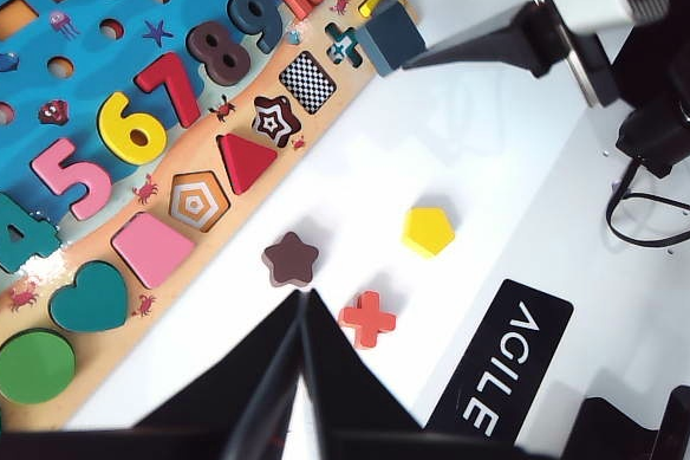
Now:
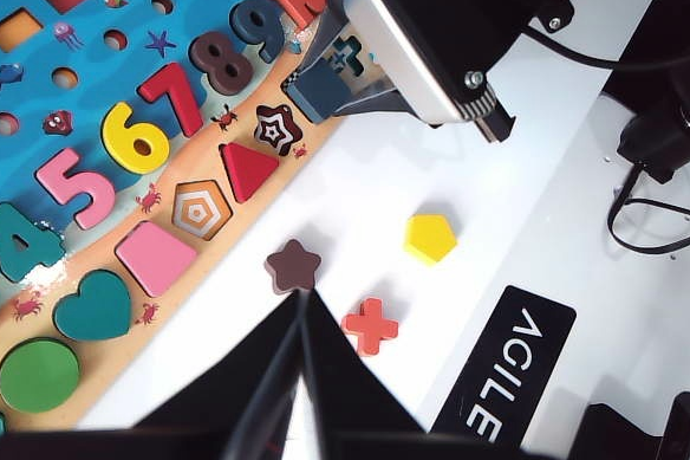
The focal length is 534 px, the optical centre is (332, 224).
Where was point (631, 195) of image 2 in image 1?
[630, 190]
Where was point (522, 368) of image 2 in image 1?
[519, 361]
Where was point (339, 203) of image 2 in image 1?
[337, 196]
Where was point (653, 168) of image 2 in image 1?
[652, 162]
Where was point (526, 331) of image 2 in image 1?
[523, 325]
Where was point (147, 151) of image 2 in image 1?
[143, 142]
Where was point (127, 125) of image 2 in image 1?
[123, 115]
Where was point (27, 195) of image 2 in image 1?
[23, 185]
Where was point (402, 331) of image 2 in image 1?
[399, 324]
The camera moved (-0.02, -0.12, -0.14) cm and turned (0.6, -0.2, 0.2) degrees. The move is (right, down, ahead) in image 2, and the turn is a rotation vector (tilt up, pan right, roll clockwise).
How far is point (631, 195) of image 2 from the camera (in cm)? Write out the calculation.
Match in image 1: (630, 190)
Lens distortion: small
Corrected for the turn = (630, 190) rotated by (-0.6, 0.2, -0.2) degrees = (632, 195)
Disparity in x = 632 - 631 = 1 px, too small to triangulate
Depth ≈ 51.9 cm
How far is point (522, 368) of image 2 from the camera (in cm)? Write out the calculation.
Match in image 1: (519, 361)
Lens distortion: small
Corrected for the turn = (519, 361) rotated by (-0.6, 0.2, -0.2) degrees = (522, 366)
Disparity in y = 366 - 368 = -2 px, too small to triangulate
Depth ≈ 42.0 cm
